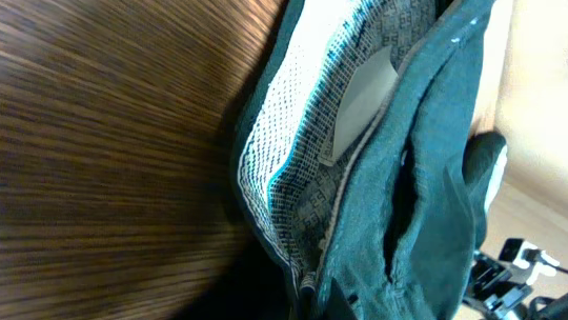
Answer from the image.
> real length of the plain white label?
1.8in
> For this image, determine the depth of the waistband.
4.3in
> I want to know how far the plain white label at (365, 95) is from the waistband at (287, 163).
1.6in
